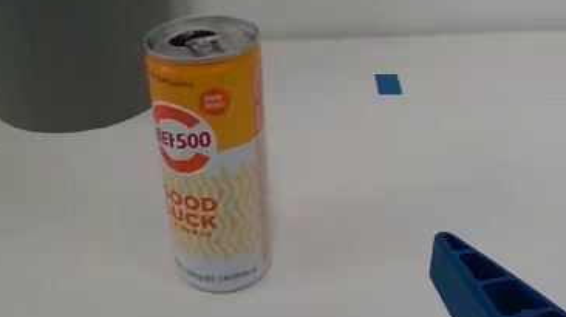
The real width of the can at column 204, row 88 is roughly 5 centimetres.
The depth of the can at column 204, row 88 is 25 centimetres.
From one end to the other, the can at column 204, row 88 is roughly 14 centimetres.
